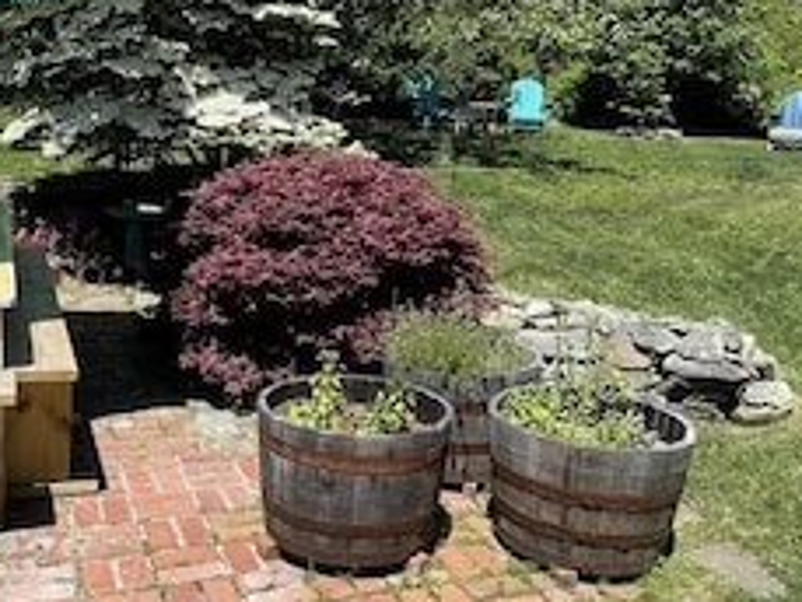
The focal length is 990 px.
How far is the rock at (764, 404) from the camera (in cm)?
447.7
